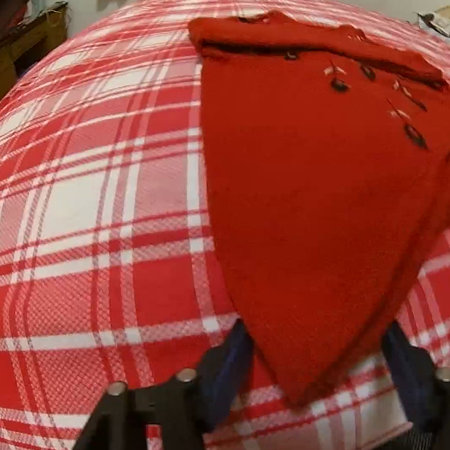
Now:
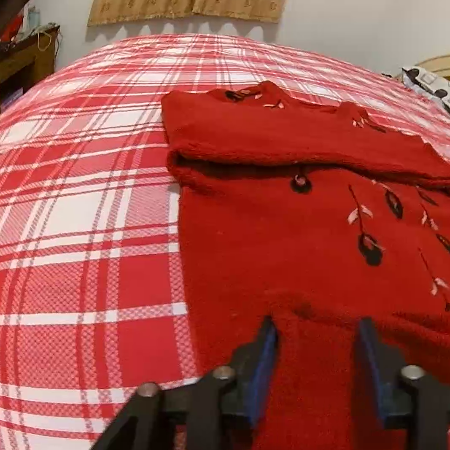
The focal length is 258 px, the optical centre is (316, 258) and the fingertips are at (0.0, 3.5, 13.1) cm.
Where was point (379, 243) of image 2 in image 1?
[347, 84]
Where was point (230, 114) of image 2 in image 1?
[241, 25]
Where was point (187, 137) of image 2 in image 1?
[209, 32]
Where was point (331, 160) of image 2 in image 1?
[317, 45]
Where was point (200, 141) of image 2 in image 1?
[218, 33]
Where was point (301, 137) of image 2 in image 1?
[295, 35]
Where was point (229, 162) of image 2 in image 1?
[238, 44]
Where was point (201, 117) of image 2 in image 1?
[220, 26]
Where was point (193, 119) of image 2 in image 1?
[213, 27]
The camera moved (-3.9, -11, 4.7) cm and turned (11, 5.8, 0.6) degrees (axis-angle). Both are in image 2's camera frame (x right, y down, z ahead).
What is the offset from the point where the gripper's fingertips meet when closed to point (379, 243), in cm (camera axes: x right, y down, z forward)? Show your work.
Match in image 1: (347, 84)
Lens distortion: too large to triangulate
Depth ~ 18.4 cm
Right of the camera = (x - centre x) * depth / focal length = (379 - 316) * 18.4 / 258 = 4.5 cm
Down from the camera = (y - centre y) * depth / focal length = (243 - 258) * 18.4 / 258 = -1.1 cm
From the fingertips = (right, down, depth) - fingertips = (4.5, -1.1, 18.4) - (0.0, 3.5, 13.1) = (4.5, -4.6, 5.3) cm
Between the fingers? no
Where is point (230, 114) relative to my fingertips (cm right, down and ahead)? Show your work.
Match in image 1: (241, 25)
Lens distortion: too large to triangulate
Depth ~ 21.2 cm
Right of the camera ~ -8.4 cm
Down from the camera ~ -13.9 cm
From the fingertips = (right, down, depth) - fingertips = (-8.4, -13.9, 21.2) - (0.0, 3.5, 13.1) = (-8.4, -17.4, 8.1) cm
Between the fingers? no
